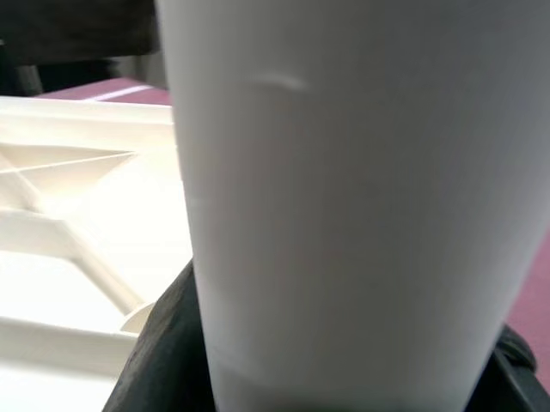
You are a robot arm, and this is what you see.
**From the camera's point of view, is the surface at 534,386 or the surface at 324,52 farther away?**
the surface at 534,386

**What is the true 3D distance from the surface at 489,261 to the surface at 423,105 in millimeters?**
Around 26 millimeters.

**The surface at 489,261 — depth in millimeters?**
That's 50 millimeters.

